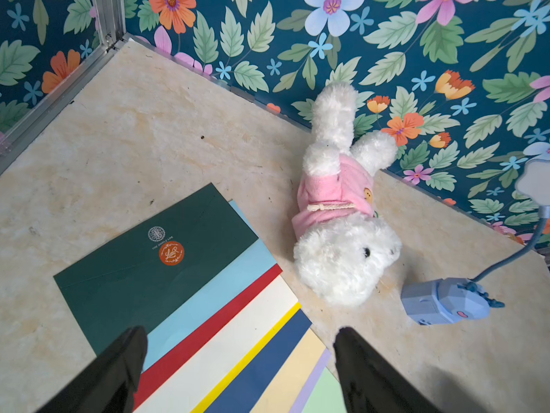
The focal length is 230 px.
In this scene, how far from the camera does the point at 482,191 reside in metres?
0.63

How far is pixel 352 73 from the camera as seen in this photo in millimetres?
428

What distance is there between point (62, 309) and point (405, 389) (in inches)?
11.79

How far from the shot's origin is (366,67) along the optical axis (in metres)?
0.42

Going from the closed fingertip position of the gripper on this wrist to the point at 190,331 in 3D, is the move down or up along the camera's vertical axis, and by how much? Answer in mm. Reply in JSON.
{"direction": "down", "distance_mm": 86}

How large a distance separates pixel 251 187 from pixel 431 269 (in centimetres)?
39.2

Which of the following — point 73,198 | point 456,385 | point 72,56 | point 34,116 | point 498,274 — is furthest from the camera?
point 498,274

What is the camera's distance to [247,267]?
0.32 m

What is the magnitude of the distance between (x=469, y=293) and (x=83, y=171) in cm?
54.7

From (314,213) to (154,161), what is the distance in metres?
0.25

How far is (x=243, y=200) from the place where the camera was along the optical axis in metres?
0.37

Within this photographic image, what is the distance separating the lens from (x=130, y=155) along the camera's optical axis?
313 millimetres

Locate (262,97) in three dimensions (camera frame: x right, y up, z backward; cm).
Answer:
(-2.9, 21.0, -47.7)

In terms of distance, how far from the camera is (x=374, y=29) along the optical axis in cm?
37.6

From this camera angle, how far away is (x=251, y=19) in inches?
14.72

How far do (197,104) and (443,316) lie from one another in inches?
20.29

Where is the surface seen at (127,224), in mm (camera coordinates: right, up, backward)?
(-190, -22, -274)

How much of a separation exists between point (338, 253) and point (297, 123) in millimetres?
316

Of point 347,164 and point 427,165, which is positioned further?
point 427,165

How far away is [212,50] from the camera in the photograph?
1.356 ft

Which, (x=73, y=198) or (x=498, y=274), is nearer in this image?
(x=73, y=198)

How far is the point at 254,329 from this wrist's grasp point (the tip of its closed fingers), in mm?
221

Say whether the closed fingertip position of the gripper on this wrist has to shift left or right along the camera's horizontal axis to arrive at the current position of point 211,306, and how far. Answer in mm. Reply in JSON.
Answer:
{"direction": "left", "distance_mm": 67}

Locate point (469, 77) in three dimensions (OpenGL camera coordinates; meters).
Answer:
(0.314, 0.199, -0.427)

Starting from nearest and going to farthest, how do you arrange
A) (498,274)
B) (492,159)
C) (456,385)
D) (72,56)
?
1. (72,56)
2. (456,385)
3. (492,159)
4. (498,274)

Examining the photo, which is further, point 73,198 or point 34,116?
point 34,116

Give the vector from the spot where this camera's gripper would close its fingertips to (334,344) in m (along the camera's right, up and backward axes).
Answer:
(0.038, -0.005, -0.009)
